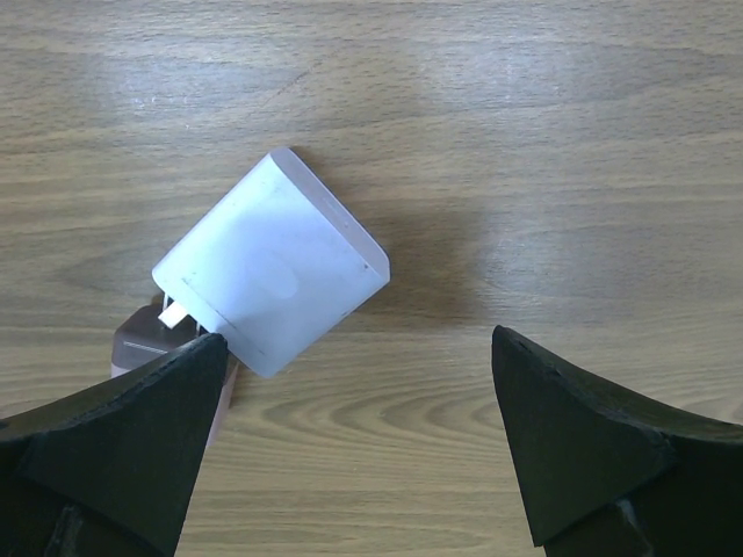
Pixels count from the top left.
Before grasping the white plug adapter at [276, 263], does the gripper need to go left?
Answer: Yes.
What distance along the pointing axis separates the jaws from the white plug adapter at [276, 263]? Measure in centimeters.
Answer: Close to 1.3 centimeters.
